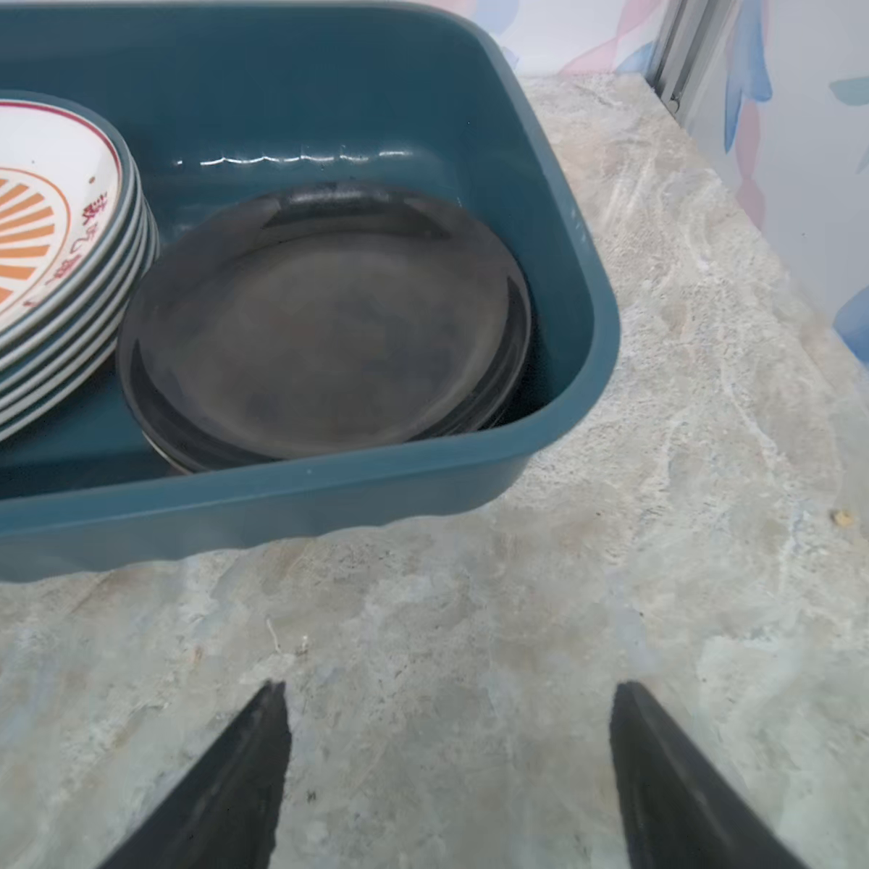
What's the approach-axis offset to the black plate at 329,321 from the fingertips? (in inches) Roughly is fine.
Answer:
6 inches.
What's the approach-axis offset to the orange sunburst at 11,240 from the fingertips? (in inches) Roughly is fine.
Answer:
6 inches.
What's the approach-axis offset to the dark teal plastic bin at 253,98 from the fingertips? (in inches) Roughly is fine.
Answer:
10 inches.
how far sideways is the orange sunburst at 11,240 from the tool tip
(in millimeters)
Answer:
Left 187 millimeters.
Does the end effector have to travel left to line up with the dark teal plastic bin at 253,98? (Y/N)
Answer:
Y.
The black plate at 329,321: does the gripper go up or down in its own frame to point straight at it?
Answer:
Up.
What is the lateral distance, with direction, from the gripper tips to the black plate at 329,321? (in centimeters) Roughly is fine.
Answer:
Left 5 centimeters.
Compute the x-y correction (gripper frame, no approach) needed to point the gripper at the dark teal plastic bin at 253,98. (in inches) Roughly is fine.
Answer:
Left 4 inches, up 5 inches.
